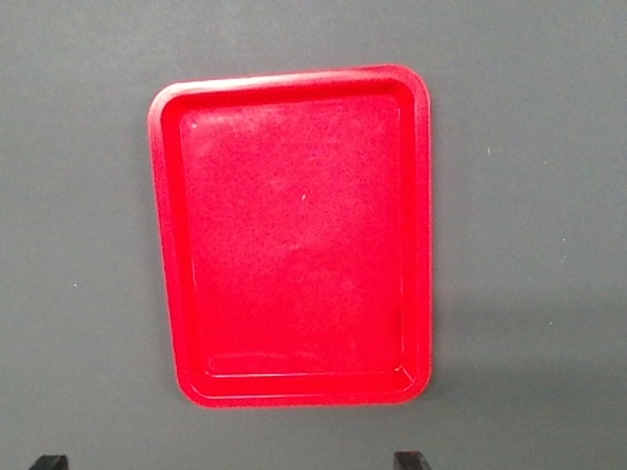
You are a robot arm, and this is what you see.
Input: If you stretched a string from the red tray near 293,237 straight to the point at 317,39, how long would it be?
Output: 7.6 inches
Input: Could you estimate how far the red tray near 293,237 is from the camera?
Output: 22.5 inches
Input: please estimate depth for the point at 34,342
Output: 23.4 inches
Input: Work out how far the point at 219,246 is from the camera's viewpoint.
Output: 22.6 inches
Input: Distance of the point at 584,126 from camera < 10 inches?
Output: no
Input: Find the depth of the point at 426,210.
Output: 21.6 inches
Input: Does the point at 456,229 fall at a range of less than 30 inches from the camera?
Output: yes
